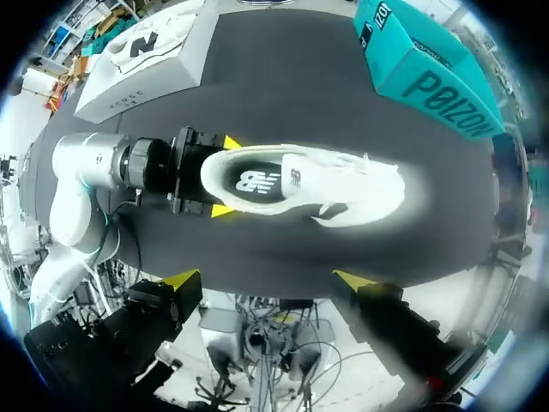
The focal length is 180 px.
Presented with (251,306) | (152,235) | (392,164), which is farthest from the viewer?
(251,306)

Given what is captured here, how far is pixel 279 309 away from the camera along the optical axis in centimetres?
95.5

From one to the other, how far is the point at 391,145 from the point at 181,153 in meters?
0.361

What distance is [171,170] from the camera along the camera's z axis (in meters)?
0.237

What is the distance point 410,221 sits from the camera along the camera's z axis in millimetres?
273

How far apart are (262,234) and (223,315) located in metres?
0.916

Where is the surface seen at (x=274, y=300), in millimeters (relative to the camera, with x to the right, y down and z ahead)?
(30, 537, 954)

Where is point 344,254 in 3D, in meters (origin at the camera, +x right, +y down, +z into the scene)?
(0.130, 0.080, 0.286)

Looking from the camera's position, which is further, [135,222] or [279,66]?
[135,222]

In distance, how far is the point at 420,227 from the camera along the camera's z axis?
272 millimetres

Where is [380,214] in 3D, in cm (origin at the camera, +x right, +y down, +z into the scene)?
(16.5, 0.9, 23.2)

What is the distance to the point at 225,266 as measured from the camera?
11.83 inches

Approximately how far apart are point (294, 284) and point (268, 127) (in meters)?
0.272

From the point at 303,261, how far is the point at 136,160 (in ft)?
0.938

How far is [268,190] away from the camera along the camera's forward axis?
25.1 cm

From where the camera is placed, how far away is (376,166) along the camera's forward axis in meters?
0.188

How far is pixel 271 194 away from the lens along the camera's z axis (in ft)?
0.824

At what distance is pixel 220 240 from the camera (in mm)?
298

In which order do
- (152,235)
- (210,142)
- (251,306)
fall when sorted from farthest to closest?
(251,306) > (152,235) > (210,142)

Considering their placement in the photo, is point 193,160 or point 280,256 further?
point 280,256

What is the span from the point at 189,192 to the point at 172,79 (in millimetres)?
232

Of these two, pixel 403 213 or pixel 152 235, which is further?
pixel 152 235
